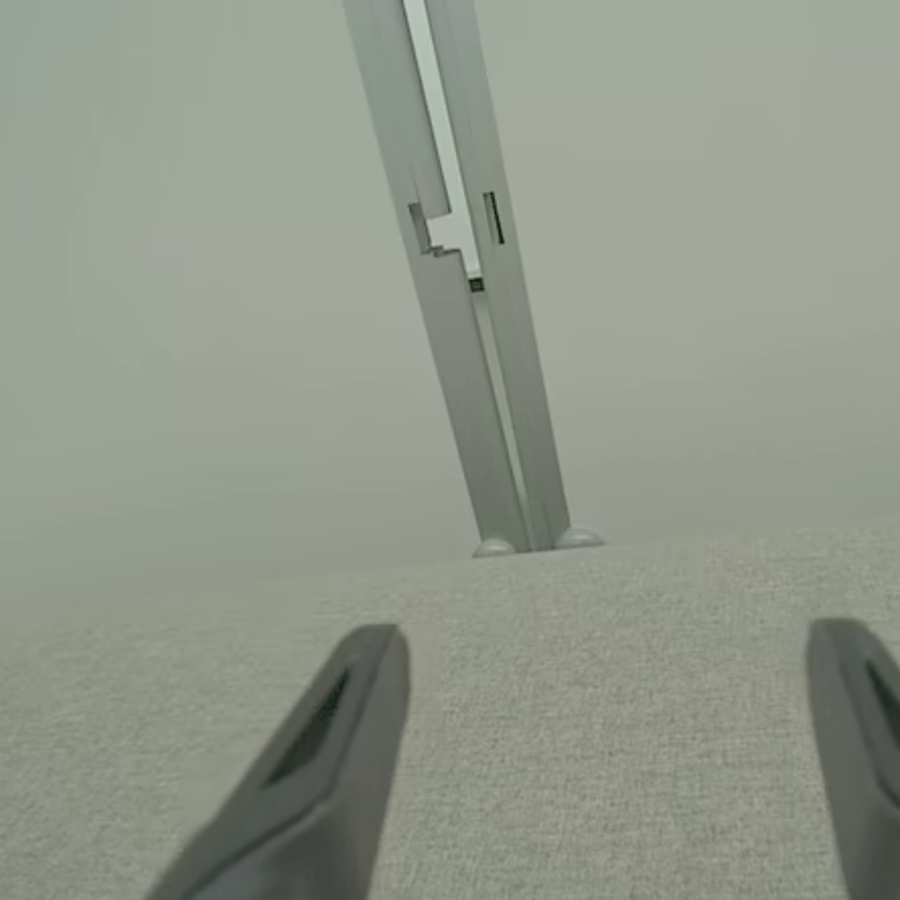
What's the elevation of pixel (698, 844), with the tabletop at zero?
Its height is 0.0 centimetres.
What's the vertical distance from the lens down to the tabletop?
It's 20.7 centimetres up.
